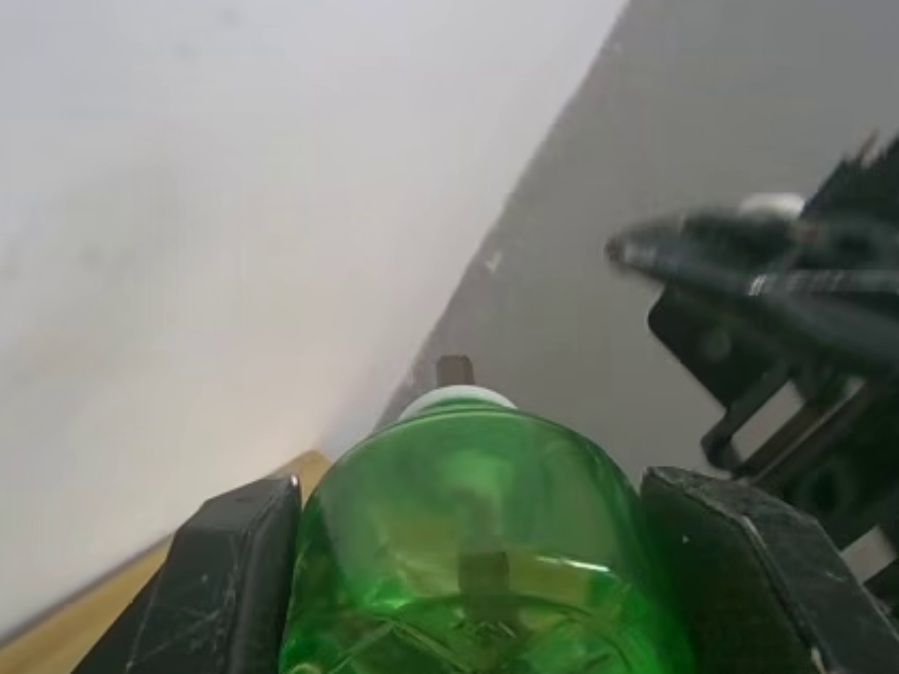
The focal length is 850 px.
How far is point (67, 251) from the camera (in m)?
0.267
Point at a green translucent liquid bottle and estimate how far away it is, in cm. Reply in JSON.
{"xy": [484, 666], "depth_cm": 8.2}
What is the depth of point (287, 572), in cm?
8.7
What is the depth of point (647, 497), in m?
0.094
